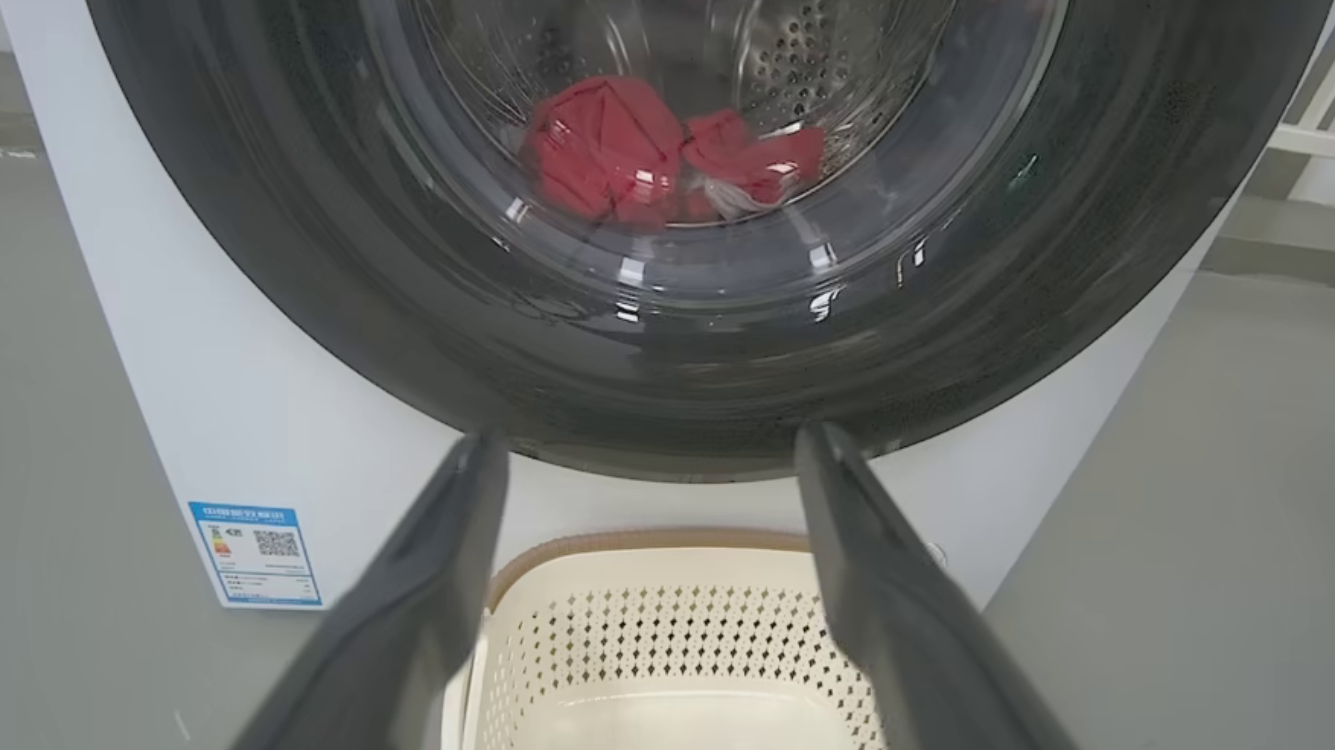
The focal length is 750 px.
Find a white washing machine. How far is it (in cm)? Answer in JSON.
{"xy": [640, 125], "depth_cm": 43.4}
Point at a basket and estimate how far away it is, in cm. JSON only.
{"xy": [659, 721], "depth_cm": 50.7}
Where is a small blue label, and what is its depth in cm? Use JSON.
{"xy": [254, 539], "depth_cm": 49.9}
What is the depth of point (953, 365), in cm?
36.9
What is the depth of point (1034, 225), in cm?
33.6
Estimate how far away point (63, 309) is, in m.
0.771
